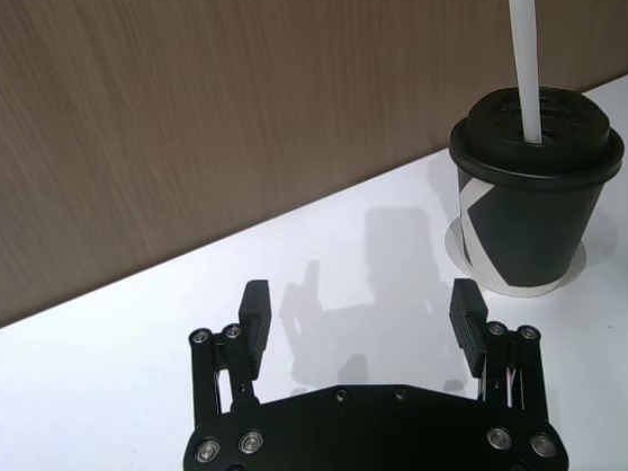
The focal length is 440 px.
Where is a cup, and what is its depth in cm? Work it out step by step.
Pixel: (528, 195)
Opposite edges: (459, 192), (600, 192)
Size in the image = 600 - 459 = 141 px
Physical size ≈ 7.4 cm
Depth = focal length · physical size / size in the image = 440 · 7.4 / 141 = 23.1 cm
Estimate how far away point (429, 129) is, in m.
0.433
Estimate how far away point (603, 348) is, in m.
0.241
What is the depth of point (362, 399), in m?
0.117
